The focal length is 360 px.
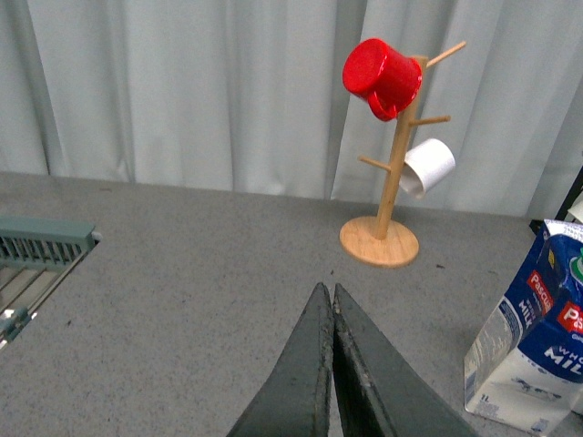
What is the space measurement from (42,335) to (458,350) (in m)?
0.493

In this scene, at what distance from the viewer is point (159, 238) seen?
58.8cm

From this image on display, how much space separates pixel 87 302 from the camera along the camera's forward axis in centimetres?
46.7

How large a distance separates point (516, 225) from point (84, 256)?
2.525 ft

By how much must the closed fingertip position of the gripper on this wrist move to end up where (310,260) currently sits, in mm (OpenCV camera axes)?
(20, 38, 459)

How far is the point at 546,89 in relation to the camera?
589mm

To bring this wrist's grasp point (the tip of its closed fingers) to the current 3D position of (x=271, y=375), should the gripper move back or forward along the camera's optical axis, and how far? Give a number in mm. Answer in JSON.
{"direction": "back", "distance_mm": 36}

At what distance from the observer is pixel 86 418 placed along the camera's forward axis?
0.344m

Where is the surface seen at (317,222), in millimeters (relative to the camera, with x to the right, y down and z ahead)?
(48, -2, 655)

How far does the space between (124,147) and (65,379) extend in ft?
1.567

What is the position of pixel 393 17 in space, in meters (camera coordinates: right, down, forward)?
(0.157, -0.315, 0.550)

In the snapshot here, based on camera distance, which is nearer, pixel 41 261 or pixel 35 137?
pixel 41 261

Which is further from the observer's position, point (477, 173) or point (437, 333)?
point (477, 173)

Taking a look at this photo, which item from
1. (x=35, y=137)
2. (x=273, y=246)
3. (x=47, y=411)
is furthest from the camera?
(x=35, y=137)

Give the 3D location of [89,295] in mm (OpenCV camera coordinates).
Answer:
(-266, 95, 478)

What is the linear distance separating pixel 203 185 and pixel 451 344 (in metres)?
0.525

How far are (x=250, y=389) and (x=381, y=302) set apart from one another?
0.696ft

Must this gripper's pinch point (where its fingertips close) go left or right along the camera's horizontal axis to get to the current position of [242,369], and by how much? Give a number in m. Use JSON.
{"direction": "left", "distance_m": 0.063}

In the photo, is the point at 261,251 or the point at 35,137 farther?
the point at 35,137

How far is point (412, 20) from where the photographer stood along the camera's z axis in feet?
1.842

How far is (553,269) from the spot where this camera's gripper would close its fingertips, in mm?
265

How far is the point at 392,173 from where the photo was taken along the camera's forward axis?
0.529 meters

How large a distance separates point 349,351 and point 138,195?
701mm

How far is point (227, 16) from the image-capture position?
57.8cm

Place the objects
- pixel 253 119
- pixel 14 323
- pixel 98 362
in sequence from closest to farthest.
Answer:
pixel 98 362 → pixel 14 323 → pixel 253 119

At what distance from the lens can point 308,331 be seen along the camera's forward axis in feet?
0.251

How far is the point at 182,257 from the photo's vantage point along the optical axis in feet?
1.813
